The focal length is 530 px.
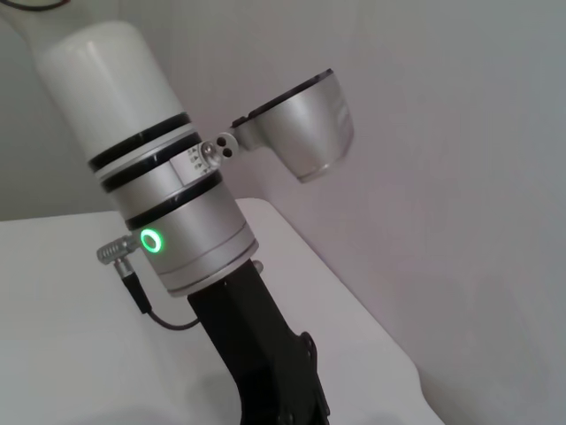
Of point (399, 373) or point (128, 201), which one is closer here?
point (128, 201)

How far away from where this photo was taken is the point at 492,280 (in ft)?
1.591

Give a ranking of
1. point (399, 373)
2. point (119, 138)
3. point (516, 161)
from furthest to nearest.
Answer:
1. point (399, 373)
2. point (516, 161)
3. point (119, 138)

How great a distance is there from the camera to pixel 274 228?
0.805 metres

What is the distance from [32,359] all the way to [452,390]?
416 millimetres

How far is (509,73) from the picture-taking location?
0.414 m

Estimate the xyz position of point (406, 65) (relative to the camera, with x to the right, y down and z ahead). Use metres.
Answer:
(0.111, -0.139, 0.508)

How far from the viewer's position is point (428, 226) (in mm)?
536

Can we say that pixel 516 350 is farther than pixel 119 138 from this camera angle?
Yes

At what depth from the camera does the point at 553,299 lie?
0.435 meters

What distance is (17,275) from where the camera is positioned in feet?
1.950

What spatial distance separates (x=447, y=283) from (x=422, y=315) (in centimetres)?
6.2

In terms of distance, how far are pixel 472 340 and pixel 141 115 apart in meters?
0.396

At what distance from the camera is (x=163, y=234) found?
0.937 feet

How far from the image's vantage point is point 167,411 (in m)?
0.469

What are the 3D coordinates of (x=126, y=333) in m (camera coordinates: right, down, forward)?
(-0.165, 0.121, 0.544)

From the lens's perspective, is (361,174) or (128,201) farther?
(361,174)

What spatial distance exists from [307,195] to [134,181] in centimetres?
45.3

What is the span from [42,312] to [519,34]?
50.5cm

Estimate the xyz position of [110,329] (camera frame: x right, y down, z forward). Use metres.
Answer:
(-0.181, 0.117, 0.546)

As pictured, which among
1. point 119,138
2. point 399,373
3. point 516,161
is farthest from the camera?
point 399,373

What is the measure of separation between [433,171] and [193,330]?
0.295 m

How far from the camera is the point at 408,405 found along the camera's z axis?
1.822 ft
